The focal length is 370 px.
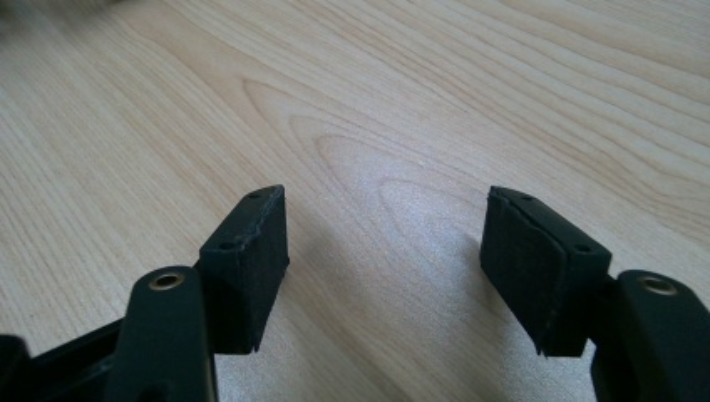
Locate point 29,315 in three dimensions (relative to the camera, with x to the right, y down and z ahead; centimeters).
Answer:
(-9.5, 3.4, 10.6)

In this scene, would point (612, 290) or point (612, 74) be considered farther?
point (612, 74)

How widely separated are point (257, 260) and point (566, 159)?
10.9 centimetres

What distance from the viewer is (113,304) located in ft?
0.350

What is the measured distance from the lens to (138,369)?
0.047 m

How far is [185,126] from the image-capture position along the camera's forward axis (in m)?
0.141

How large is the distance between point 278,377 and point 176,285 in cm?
4.6

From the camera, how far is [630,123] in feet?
0.429

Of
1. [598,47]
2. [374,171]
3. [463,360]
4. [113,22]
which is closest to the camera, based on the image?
[463,360]

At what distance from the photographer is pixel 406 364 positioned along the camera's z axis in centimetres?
9.5

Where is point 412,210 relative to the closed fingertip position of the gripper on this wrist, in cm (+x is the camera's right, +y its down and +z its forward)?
(1.0, -0.3, 0.5)

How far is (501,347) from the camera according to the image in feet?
0.315

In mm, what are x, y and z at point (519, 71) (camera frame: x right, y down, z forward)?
(67, -52, 147)

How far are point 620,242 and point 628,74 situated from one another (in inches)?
2.99

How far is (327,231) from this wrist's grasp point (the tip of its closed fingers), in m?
0.018

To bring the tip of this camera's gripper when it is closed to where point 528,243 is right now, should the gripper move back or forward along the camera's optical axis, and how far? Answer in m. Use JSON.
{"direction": "back", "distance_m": 0.037}

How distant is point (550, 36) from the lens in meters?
0.156

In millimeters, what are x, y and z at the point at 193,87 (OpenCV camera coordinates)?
(-67, -47, 151)

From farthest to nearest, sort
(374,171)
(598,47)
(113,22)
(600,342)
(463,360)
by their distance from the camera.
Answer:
(113,22) > (598,47) > (374,171) > (463,360) > (600,342)

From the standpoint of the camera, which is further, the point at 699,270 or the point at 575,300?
the point at 699,270

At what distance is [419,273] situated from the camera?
0.107 meters

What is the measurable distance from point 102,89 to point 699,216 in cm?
22.3

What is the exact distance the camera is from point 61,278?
11.2 centimetres

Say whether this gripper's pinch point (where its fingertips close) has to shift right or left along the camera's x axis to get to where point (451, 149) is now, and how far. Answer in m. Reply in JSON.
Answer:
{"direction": "right", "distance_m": 0.025}

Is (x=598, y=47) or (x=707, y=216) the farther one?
(x=598, y=47)

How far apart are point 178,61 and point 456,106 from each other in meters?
0.122

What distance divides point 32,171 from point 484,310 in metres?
0.163
